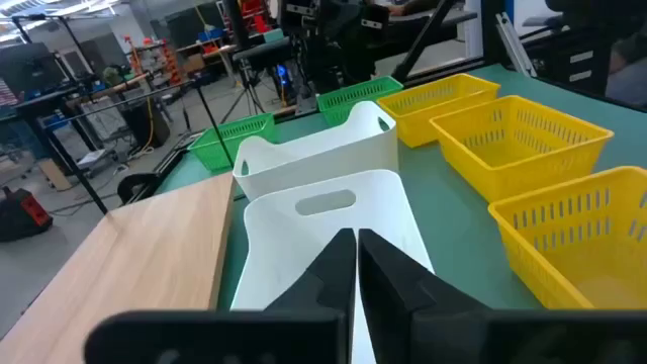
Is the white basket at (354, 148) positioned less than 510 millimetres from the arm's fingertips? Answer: yep
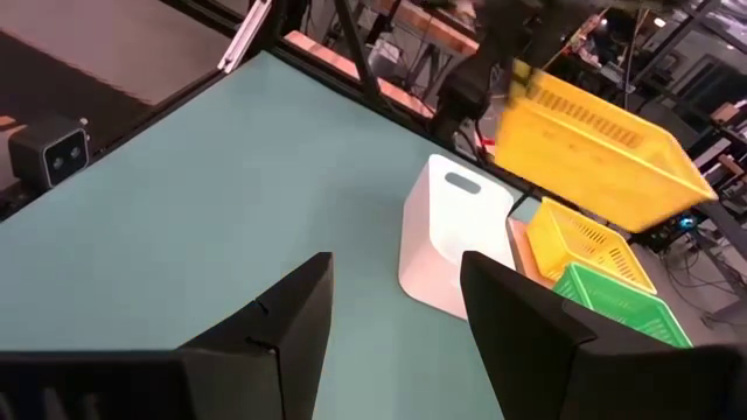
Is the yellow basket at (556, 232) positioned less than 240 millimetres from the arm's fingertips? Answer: nope
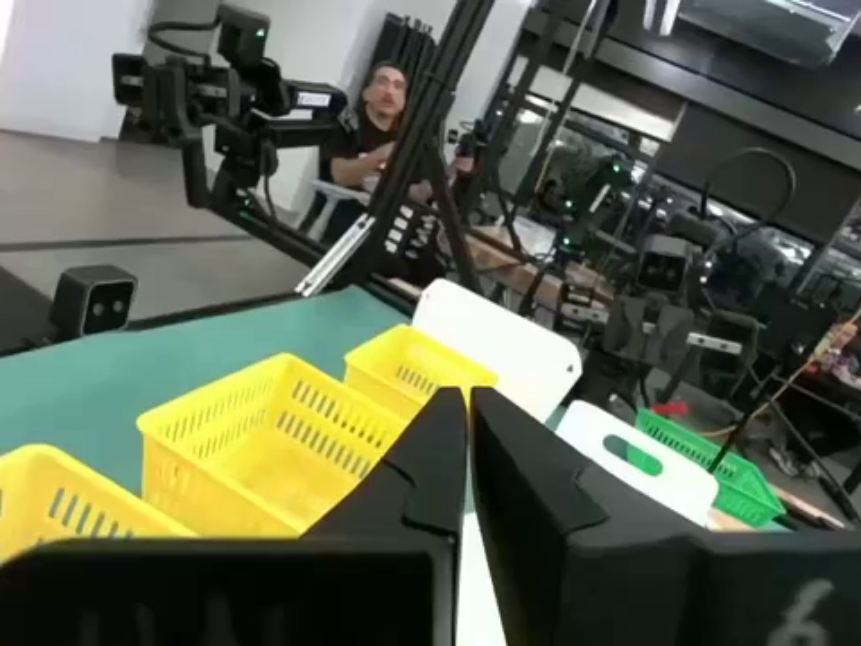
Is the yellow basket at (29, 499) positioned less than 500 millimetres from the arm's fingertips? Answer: yep
